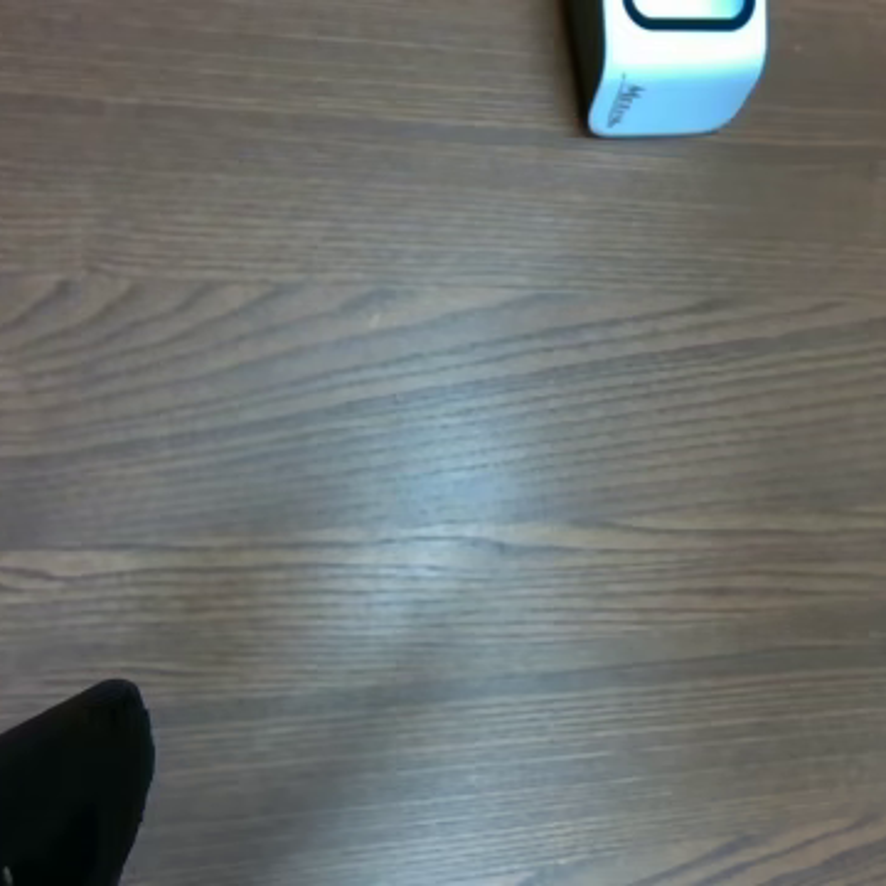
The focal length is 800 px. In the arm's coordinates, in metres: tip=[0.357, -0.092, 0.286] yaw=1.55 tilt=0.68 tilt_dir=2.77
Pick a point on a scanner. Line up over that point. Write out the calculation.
Scanner: at (675, 60)
Where the gripper would land: (384, 623)
Error right in the picture ≈ 0.122 m
Error up in the picture ≈ 0.276 m
Picture right, in the arm's axes = (cos(yaw), sin(yaw)) = (cos(1.55), sin(1.55)) = (0.021, 1.000)
Picture up, in the arm's axes = (-sin(yaw), cos(yaw)) = (-1.000, 0.021)
Move = error right · picture right + error up · picture up = 0.122 · (0.021, 1.000) + 0.276 · (-1.000, 0.021) = (-0.273, 0.128) m
New position = tip + move = (0.357, -0.092) + (-0.273, 0.128) = (0.084, 0.036) m
Distance to move = √((-0.273)² + 0.128²) = 0.302 m
Already lined up (within 0.02 m)? 0.302 ≥ 0.02, so no
